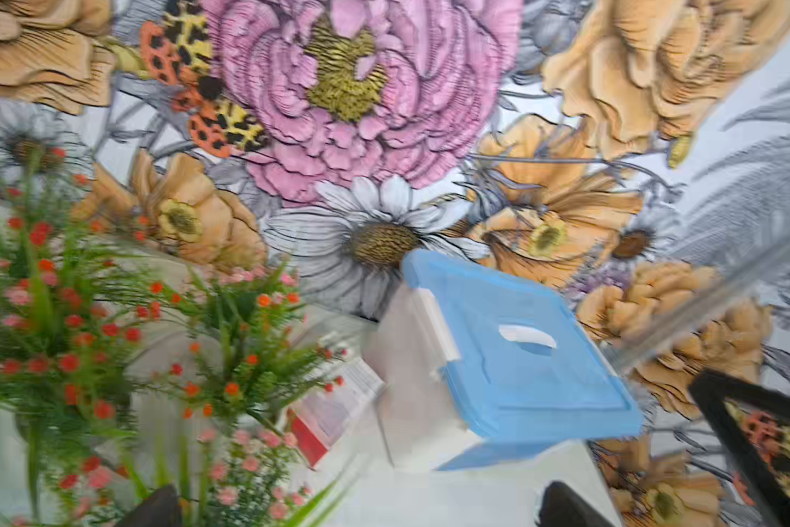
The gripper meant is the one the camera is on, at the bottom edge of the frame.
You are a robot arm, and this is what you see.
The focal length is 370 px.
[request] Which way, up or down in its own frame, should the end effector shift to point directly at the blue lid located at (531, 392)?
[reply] down
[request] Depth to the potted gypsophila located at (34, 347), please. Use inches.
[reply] 9.1 in
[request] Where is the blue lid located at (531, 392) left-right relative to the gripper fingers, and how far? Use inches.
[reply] right by 7.1 in
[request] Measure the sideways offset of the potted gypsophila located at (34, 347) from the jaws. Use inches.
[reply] left by 8.2 in
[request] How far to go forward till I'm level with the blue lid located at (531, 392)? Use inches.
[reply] 9.9 in
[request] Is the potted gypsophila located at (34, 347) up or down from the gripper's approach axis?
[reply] down
